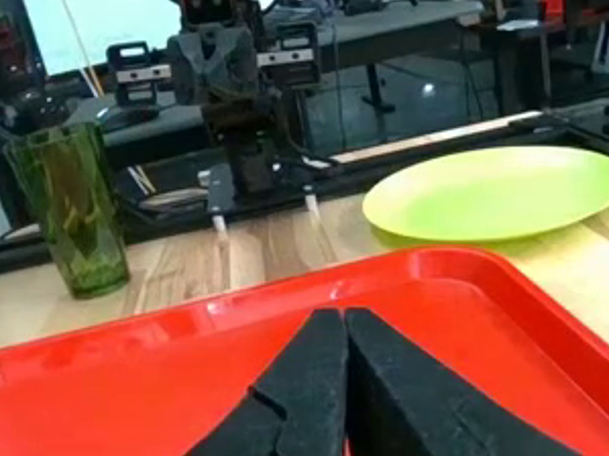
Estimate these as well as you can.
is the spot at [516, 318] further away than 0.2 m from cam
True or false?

True

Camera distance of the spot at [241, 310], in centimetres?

53.8 cm

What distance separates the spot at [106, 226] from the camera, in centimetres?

65.4 cm

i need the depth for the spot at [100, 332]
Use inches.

21.0 in

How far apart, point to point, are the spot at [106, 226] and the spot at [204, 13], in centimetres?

23.0 cm

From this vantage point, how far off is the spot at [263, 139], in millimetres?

770 mm

